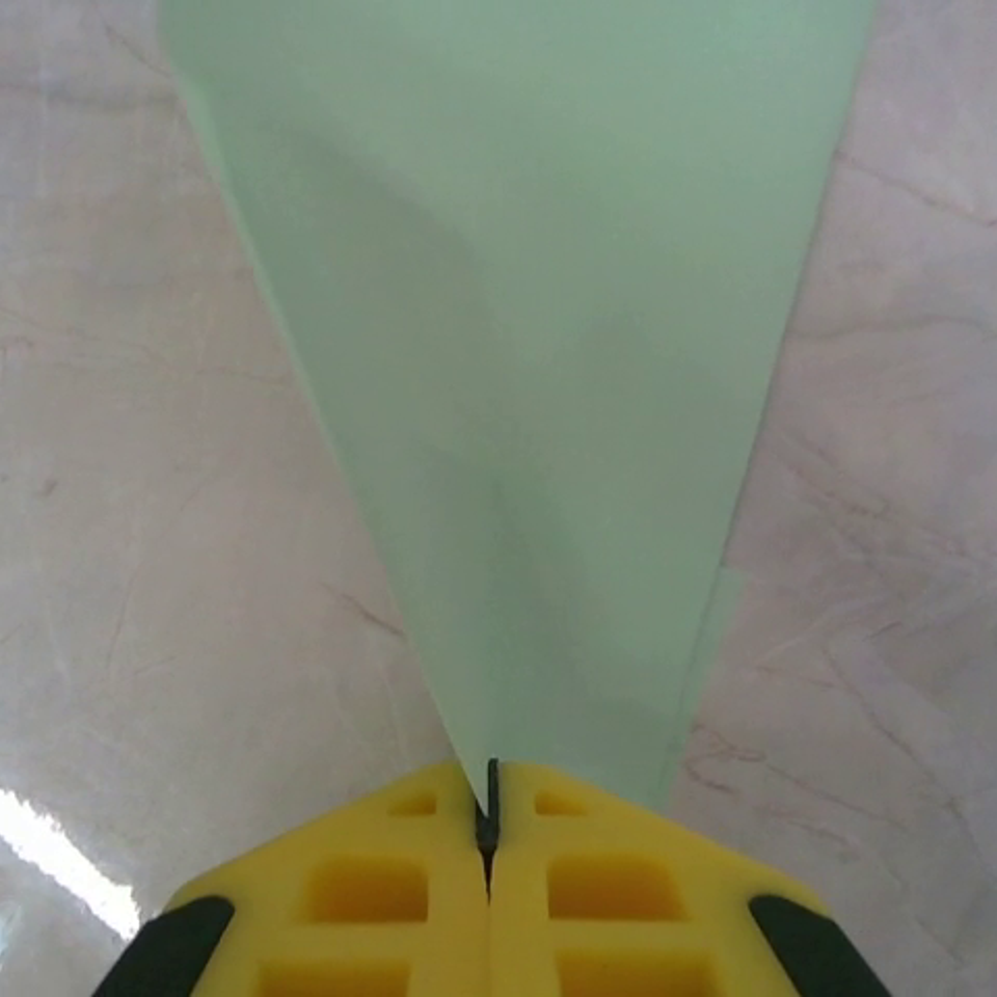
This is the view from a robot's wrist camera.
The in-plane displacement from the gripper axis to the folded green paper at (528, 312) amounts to 1 centimeter right and 4 centimeters up.
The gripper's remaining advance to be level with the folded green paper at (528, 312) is 6 centimeters.
